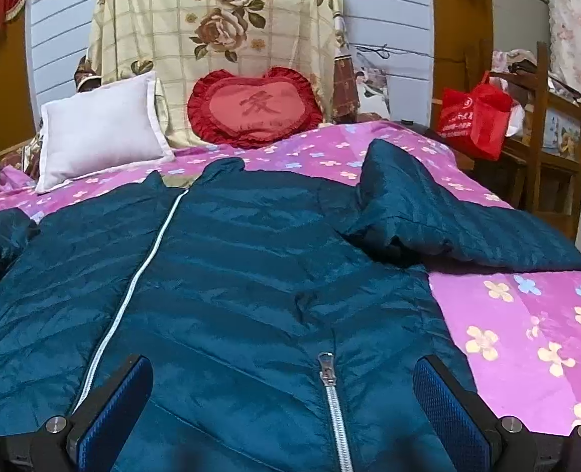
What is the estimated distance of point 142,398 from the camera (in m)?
0.089

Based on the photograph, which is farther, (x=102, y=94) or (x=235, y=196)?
(x=102, y=94)

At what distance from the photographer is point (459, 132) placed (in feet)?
3.344

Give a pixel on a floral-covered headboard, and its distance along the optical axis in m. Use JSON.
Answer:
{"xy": [221, 13], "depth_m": 0.857}

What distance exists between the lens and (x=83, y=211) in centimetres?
43.3

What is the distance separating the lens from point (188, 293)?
25.6 cm

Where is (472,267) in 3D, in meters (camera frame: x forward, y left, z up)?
(0.326, -0.220, -0.033)

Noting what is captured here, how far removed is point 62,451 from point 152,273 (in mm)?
268

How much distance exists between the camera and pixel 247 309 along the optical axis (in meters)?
0.239

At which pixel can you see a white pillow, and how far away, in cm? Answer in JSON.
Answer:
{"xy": [100, 129], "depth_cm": 74.0}

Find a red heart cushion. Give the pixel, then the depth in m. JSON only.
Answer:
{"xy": [256, 109], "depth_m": 0.973}

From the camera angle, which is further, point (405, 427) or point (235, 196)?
point (235, 196)

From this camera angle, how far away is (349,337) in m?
0.214

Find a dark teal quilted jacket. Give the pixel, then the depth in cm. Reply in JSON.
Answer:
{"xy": [236, 274], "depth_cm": 29.3}

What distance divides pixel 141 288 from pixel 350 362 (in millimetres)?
202

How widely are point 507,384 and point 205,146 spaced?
96.1 cm

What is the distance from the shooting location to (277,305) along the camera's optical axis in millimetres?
245

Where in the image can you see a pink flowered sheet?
[552, 330]

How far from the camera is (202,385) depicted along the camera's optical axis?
177mm

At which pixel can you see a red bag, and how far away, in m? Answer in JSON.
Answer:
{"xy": [474, 116], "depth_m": 0.935}

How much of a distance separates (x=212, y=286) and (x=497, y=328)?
0.908 feet

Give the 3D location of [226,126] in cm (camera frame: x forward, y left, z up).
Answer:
(96.4, 20.6, 36.4)

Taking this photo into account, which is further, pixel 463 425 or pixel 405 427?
pixel 405 427
